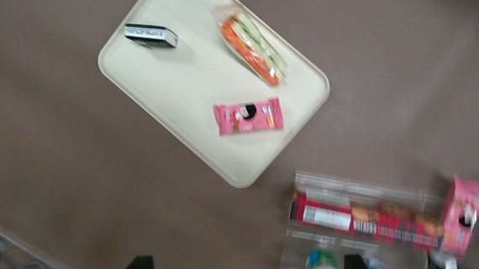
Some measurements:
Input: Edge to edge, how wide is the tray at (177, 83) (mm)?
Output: 268 millimetres.
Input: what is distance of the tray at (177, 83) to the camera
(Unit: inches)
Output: 24.1 inches.
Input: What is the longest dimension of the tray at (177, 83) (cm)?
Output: 38.9 centimetres.
